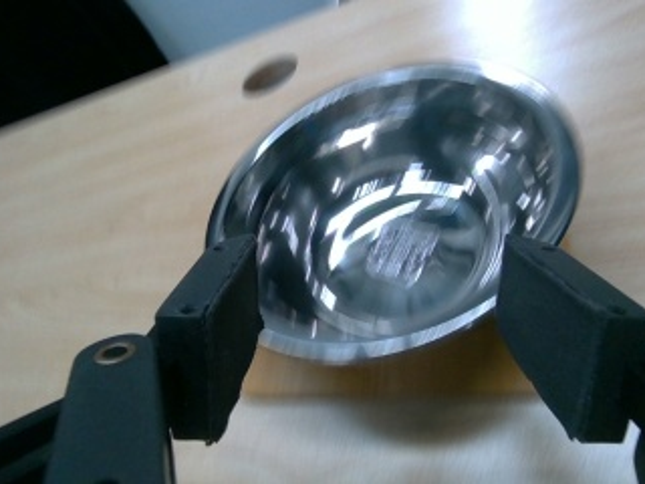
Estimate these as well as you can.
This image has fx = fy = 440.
camera-to-point <321, 150> distance - 205 mm
estimated depth of point <377, 311> - 175 mm
depth at point <541, 410> - 138 mm
measured depth of point <587, 212> - 172 mm
